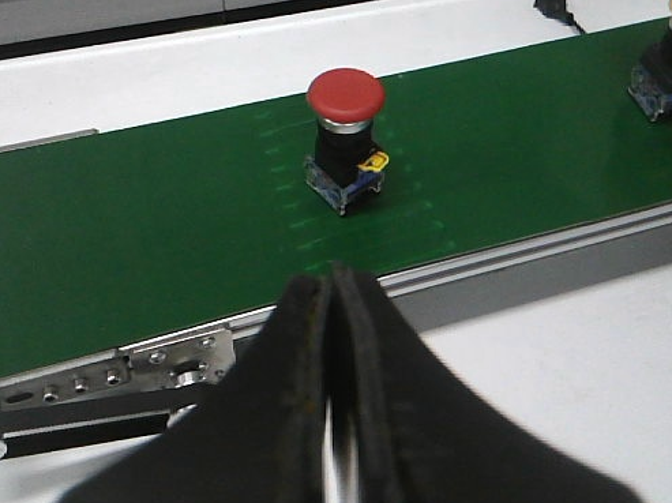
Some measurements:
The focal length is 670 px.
Question: gripper aperture needed for the red button seen at 345,96?
A: 4 cm
B: 2 cm
Answer: A

Question: Checking: how far is the red button seen at 345,96 from my camera right now?
A: 32 cm
B: 20 cm
C: 12 cm
Answer: A

Question: camera to the green conveyor belt seen at 115,239 distance pls
A: 36 cm
B: 13 cm
C: 59 cm
D: 22 cm
Answer: A

